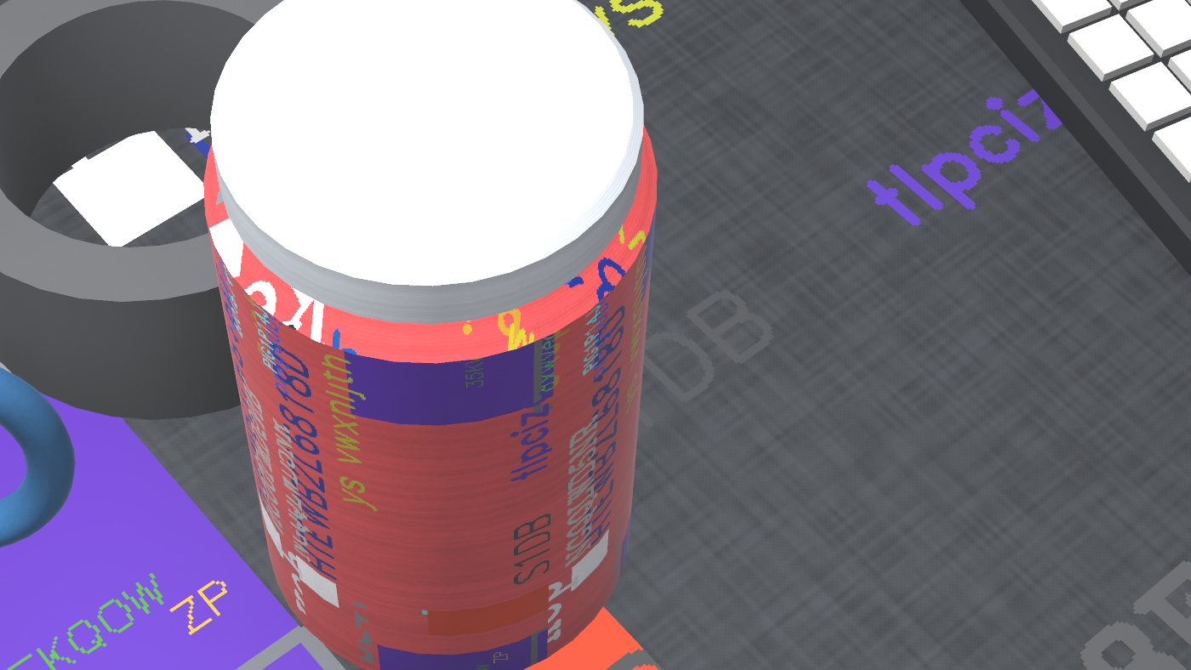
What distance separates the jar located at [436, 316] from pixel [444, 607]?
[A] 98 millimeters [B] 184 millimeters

[A]

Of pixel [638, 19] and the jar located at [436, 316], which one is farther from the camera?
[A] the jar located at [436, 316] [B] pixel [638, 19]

[B]

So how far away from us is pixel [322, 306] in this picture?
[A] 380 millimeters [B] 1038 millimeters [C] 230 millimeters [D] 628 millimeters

[A]

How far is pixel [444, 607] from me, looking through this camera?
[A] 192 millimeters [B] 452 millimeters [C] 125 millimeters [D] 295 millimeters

[B]

